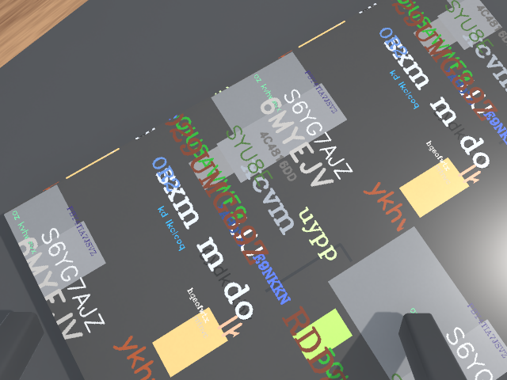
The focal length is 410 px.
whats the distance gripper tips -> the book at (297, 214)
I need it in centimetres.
I'd put it at 4.1 centimetres.
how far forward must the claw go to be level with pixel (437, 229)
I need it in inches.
I'd say 0.9 inches.
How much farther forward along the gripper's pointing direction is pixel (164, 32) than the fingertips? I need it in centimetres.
Still 8.6 centimetres.
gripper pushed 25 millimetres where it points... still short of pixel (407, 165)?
yep
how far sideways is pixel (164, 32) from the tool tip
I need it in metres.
That's 0.025 metres left.
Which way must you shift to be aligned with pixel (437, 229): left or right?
That's right.
